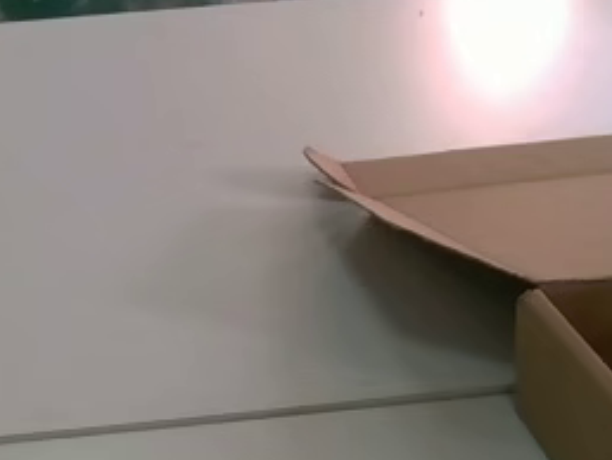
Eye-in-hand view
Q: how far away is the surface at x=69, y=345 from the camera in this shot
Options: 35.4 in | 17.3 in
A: 17.3 in
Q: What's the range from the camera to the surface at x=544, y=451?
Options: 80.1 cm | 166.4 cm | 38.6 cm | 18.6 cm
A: 38.6 cm
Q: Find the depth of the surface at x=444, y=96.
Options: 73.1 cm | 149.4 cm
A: 73.1 cm
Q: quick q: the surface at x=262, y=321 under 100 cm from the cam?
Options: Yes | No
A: Yes
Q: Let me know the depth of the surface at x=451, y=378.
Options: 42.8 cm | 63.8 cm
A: 42.8 cm
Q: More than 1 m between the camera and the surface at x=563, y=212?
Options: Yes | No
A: No
